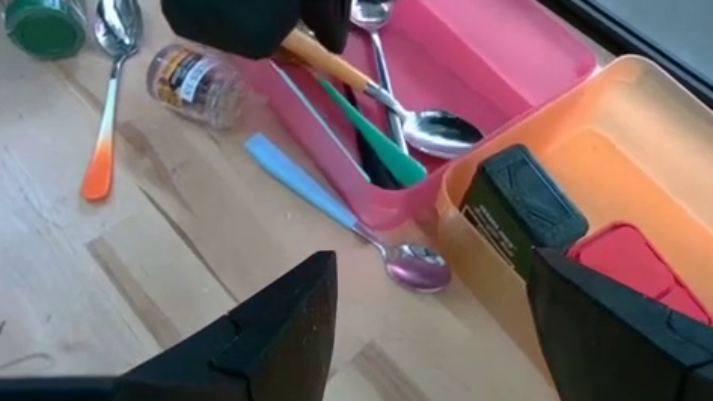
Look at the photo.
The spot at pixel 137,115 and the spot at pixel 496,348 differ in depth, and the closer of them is the spot at pixel 496,348.
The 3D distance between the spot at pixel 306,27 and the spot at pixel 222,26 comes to 11.2 cm.
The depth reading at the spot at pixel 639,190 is 33.9 cm.
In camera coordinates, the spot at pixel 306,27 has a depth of 33.3 cm.
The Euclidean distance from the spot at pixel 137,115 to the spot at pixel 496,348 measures 27.9 cm.
